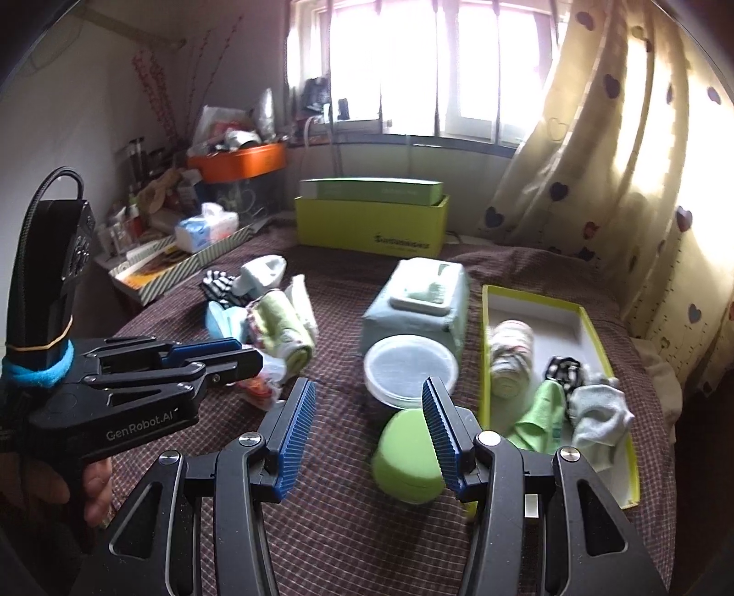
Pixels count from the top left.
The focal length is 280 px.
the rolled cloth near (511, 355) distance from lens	0.23 meters
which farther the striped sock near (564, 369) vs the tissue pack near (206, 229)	the tissue pack
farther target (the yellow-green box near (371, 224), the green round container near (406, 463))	the yellow-green box
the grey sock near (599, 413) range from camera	0.17 meters
